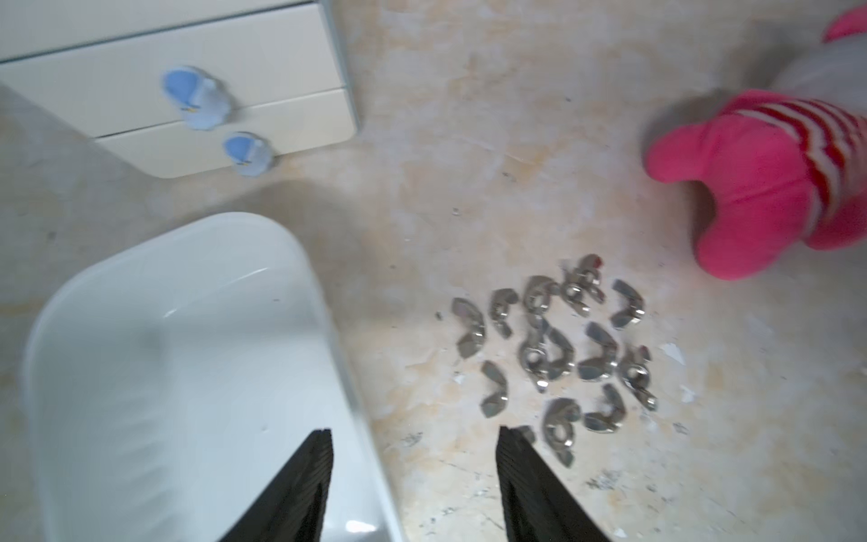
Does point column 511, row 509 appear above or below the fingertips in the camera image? below
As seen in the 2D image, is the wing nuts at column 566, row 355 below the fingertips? no
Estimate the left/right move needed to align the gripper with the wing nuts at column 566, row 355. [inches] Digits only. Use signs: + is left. -4.1
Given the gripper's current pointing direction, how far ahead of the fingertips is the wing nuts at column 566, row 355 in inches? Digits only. 4.3
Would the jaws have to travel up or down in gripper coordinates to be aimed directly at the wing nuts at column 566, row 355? down
